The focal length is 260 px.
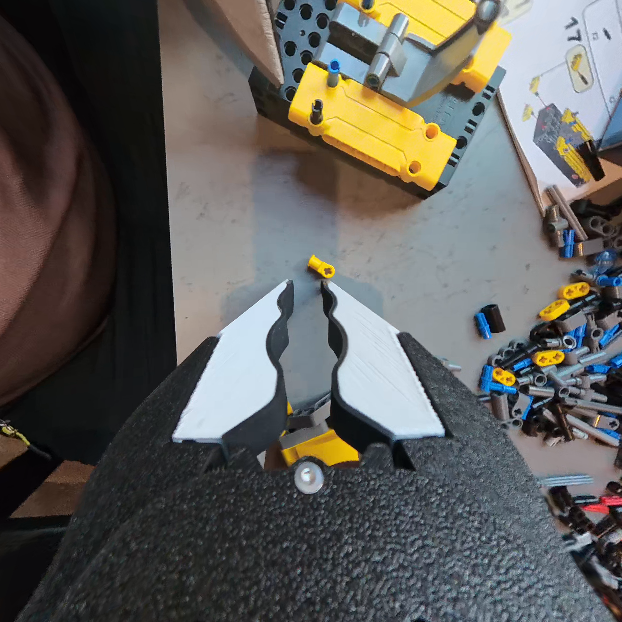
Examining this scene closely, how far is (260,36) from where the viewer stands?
0.098m

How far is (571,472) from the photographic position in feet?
0.575

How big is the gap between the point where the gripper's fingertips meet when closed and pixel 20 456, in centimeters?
40.3

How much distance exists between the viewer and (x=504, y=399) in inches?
6.32

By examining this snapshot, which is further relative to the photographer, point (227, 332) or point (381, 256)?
point (381, 256)

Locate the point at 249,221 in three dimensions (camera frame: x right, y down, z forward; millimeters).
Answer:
(-35, -52, 150)

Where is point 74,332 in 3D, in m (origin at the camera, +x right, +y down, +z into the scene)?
(-0.201, 0.018, 0.222)

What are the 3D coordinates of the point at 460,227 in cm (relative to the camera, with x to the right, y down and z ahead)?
(8.7, -4.9, 15.3)

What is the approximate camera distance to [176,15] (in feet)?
0.442

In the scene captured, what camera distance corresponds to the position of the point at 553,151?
146 millimetres

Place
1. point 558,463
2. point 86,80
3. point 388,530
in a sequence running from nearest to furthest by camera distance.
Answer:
point 388,530 → point 558,463 → point 86,80

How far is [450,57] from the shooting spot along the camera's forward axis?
94 mm

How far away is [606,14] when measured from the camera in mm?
136

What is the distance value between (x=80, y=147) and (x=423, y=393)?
0.291 metres

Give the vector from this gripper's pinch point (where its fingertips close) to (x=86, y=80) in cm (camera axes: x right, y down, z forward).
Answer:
(-18.5, -17.6, 6.2)

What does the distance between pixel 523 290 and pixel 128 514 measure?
0.666ft

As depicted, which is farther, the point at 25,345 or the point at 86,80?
the point at 86,80

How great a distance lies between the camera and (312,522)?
0.150 feet

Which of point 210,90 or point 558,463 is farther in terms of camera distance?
point 558,463

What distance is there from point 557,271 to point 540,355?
2.03 inches

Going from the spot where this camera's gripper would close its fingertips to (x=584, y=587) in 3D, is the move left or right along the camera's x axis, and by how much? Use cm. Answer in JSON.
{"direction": "right", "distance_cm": 4.5}

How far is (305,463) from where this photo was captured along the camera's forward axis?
56 millimetres

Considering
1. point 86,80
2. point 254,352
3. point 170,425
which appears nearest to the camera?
point 170,425

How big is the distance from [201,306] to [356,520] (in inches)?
5.43

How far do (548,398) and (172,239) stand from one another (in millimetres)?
248

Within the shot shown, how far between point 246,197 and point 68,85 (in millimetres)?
215

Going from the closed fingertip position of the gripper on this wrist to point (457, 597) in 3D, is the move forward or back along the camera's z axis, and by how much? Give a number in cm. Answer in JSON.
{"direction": "back", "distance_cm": 11.5}
